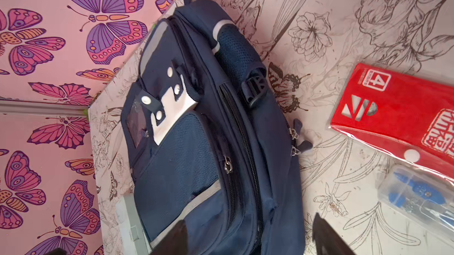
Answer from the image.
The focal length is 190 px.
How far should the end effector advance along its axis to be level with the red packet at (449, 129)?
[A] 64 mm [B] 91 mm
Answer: [B] 91 mm
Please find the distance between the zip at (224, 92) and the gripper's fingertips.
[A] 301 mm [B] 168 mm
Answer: [B] 168 mm
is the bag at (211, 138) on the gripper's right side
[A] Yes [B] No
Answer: [B] No
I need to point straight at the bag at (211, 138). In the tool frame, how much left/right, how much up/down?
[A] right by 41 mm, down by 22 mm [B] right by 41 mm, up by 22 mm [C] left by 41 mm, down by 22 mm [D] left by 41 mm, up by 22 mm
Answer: [C] left by 41 mm, down by 22 mm
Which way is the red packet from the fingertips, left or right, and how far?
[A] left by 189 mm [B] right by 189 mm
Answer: [B] right by 189 mm
